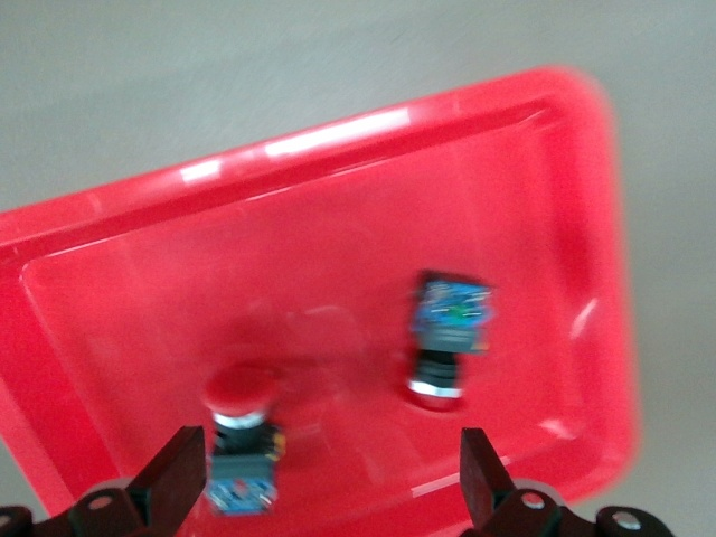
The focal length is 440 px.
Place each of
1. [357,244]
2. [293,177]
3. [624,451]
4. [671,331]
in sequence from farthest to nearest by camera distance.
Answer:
[671,331]
[624,451]
[357,244]
[293,177]

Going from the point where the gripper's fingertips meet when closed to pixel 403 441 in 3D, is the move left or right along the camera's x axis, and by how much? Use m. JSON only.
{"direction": "right", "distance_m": 0.037}

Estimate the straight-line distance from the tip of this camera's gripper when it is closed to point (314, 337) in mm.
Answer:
91

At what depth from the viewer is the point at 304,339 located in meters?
0.249

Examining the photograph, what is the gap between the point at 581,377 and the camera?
277 millimetres

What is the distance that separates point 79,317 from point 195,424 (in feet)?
0.285

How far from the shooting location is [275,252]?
234 mm

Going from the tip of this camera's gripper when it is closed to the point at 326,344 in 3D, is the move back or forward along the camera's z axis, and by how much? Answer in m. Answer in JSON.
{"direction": "forward", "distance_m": 0.088}

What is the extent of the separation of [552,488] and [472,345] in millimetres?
125

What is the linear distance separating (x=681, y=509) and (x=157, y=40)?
0.468 m

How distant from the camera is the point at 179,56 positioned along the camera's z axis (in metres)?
0.203

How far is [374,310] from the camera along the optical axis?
25.2 centimetres

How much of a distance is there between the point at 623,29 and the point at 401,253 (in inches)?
6.75

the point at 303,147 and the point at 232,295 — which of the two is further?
the point at 232,295

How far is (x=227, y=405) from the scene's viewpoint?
0.222 m

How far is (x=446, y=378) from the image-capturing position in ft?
0.775

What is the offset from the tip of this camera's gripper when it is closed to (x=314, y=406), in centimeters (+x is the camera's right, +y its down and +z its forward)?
(-1.8, 1.8, 9.8)

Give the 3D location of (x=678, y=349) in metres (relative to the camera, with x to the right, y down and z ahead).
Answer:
(0.218, 0.052, 0.295)

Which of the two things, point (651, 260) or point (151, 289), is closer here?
point (151, 289)

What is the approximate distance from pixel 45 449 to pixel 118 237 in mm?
112

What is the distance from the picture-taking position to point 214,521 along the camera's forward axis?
0.885 feet

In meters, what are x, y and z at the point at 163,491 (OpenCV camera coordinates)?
(-0.055, 0.060, 0.119)

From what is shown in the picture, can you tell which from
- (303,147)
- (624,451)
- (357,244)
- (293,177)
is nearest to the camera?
(303,147)

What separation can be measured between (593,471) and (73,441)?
0.310 meters

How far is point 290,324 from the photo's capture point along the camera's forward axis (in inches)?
9.68

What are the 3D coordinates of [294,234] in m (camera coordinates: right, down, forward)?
(-0.036, -0.021, 0.233)
